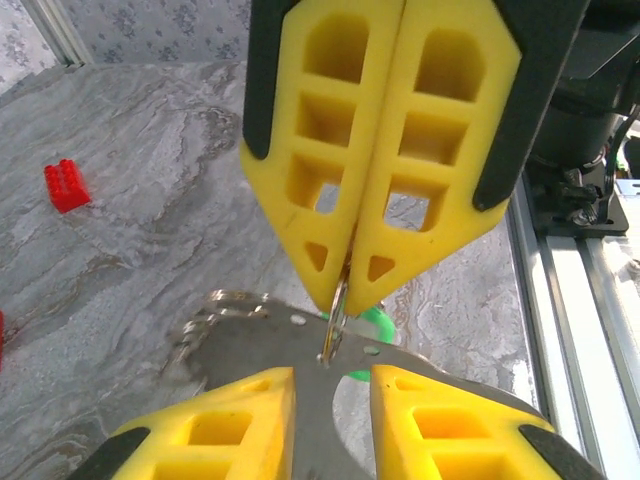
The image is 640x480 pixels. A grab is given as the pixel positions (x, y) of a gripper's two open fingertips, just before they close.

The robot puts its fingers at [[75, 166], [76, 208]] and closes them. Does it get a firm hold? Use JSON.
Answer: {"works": true}

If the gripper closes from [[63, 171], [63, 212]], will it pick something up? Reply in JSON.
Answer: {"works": true}

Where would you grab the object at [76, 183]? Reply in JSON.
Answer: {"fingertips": [[44, 199], [93, 178]]}

